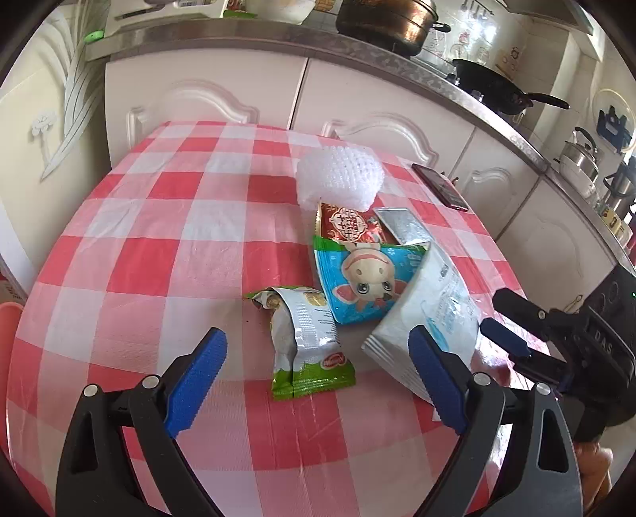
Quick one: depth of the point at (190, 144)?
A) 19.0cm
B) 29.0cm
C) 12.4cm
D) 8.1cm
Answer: B
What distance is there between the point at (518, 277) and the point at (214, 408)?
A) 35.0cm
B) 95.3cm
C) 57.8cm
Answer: B
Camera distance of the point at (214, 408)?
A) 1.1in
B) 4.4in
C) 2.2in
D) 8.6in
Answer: B
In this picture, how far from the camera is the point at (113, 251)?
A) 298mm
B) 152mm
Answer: B
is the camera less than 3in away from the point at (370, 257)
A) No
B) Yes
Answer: A
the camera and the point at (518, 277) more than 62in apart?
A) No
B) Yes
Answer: A
